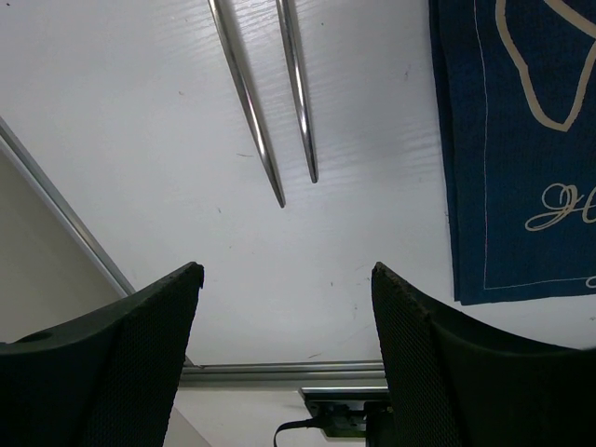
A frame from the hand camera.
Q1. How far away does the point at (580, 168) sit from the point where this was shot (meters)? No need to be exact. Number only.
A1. 0.22

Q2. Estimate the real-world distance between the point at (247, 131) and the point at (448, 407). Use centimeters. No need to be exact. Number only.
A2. 21

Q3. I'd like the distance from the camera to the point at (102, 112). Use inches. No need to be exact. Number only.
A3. 10

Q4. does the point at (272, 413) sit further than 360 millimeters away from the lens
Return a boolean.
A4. True

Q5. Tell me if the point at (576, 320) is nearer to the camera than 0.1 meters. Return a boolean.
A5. False

